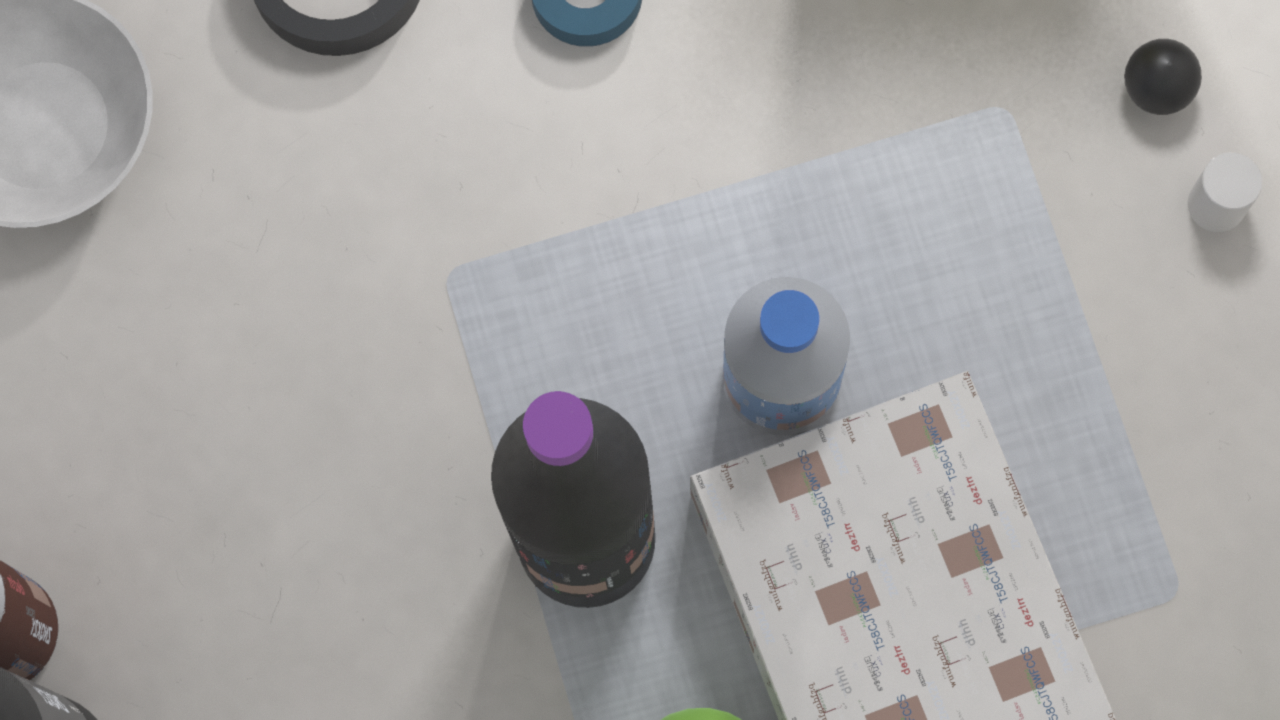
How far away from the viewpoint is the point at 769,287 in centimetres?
135.3

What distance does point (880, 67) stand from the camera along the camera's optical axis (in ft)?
4.876

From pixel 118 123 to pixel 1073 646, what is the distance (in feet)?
1.995

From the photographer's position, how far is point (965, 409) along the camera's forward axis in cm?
138.0

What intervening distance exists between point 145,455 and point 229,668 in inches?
5.08

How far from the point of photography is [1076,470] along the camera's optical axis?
4.687 feet

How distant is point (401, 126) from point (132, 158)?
153 millimetres

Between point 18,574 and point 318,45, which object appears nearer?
point 18,574

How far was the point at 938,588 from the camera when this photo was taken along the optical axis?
4.455ft

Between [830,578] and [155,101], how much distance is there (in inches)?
18.84

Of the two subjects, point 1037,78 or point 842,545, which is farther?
point 1037,78

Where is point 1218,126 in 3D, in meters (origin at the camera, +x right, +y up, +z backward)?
(0.328, 0.132, -1.474)

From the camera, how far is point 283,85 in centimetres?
149.2

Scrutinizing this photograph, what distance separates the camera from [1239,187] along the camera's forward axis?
1.418 meters

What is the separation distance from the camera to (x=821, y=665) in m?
1.350

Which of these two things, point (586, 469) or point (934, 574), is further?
point (934, 574)

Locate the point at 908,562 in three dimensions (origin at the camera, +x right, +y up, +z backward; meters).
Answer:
(0.141, -0.106, -1.361)
